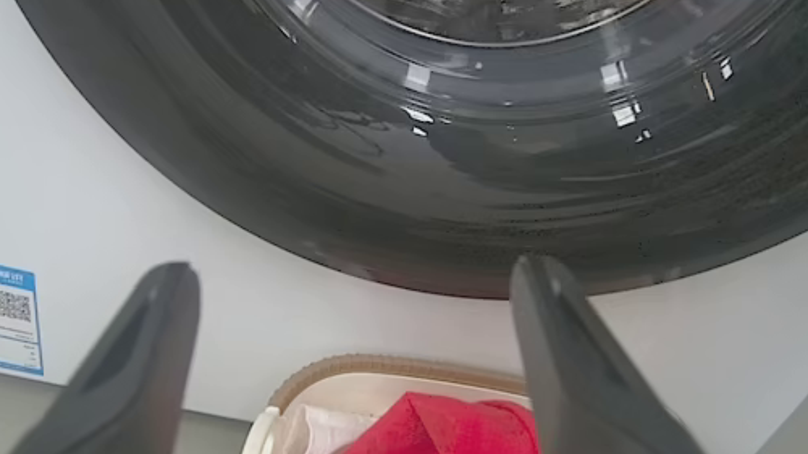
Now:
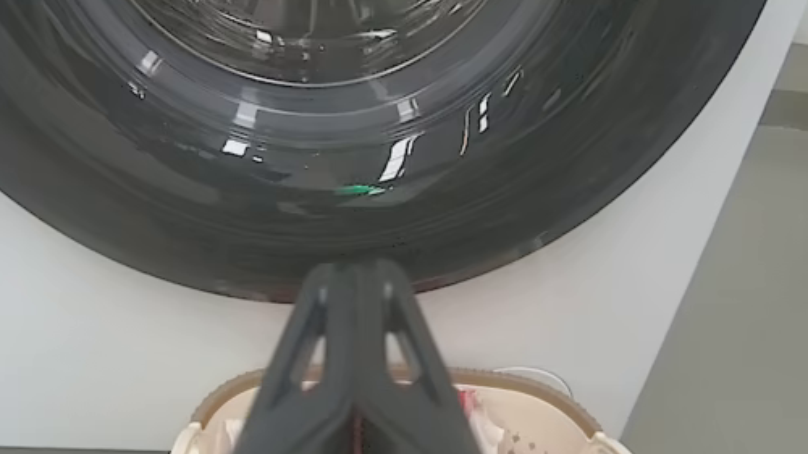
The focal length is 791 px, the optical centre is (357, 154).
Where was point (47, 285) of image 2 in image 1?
[127, 220]
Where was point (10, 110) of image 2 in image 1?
[120, 24]
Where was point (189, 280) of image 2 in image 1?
[288, 244]
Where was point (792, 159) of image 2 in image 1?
out of view
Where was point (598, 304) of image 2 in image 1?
[737, 341]
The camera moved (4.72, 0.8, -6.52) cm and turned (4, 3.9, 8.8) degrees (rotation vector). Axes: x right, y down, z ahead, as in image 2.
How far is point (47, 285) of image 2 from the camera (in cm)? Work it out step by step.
In image 1: (127, 220)
Lens distortion: small
Without the rotation = (127, 220) rotated by (-4, -3.9, -8.8) degrees = (83, 318)
Disparity in x = 83 - 47 = 36 px
Pixels from centre = 83 - 357 = -274 px
Depth = (focal length × move right - pixels from centre × move ahead) / disparity = (791 × 4.72 - (-274) × (-6.52)) / 36 = (3733.52 - 1786.48) / 36 = 1947.04 / 36 = 54.1 cm
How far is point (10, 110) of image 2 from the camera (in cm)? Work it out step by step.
In image 1: (120, 24)
Lens distortion: small
Without the rotation = (120, 24) rotated by (-4, -3.9, -8.8) degrees = (49, 120)
Disparity in x = 49 - 10 = 39 px
Pixels from centre = 49 - 357 = -308 px
Depth = (focal length × move right - pixels from centre × move ahead) / disparity = (791 × 4.72 - (-308) × (-6.52)) / 39 = (3733.52 - 2008.16) / 39 = 1725.36 / 39 = 44.2 cm
